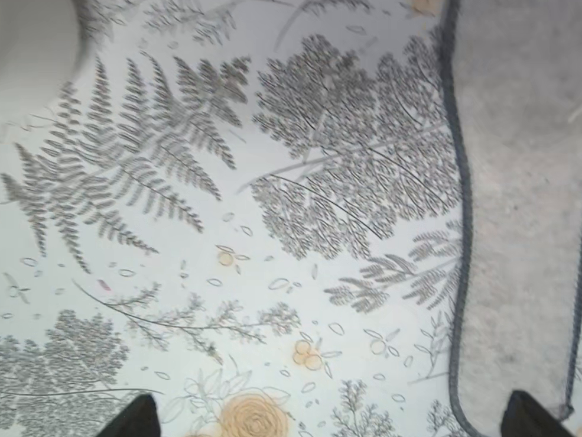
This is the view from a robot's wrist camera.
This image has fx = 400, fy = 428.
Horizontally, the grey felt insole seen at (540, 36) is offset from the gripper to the right.
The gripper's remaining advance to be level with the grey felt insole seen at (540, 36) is 14 cm.
